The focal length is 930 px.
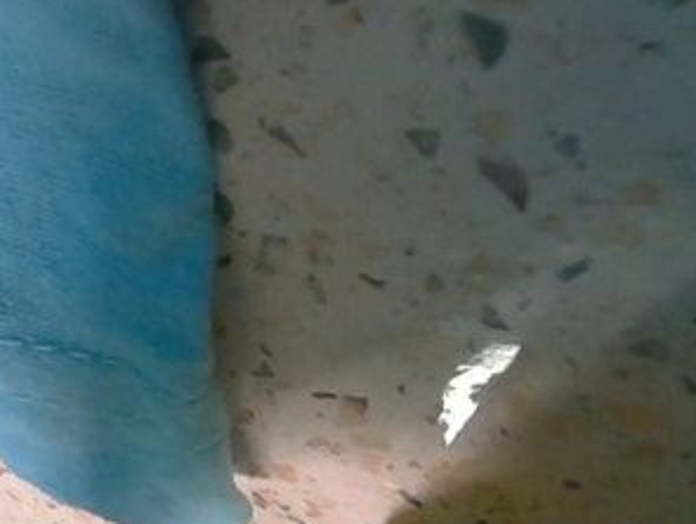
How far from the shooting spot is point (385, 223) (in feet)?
0.21

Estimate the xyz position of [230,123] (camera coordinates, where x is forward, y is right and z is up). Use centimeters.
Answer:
(6.4, -0.8, 1.0)

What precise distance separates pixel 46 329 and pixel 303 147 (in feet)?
0.09

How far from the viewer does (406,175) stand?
0.06 metres

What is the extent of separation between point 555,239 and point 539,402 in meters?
0.02

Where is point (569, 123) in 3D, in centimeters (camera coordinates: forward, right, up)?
(5.6, 1.3, 0.8)

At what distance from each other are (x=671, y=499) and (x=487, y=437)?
1.4 cm

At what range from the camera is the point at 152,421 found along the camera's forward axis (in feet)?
0.25

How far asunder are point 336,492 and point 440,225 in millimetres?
37

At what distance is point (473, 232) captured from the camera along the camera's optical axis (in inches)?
2.50

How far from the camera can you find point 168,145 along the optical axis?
0.06 meters

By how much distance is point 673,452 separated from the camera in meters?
0.07

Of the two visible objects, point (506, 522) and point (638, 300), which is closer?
point (638, 300)

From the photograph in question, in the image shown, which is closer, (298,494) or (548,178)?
(548,178)

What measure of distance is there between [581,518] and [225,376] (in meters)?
0.03

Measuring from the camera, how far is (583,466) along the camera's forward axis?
7.5 cm

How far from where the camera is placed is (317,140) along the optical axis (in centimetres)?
6.2

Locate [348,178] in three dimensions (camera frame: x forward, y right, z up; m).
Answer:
(0.064, 0.000, 0.006)

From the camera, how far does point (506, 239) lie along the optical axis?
0.206 ft

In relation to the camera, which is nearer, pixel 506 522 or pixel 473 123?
pixel 473 123

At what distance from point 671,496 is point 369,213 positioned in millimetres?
32
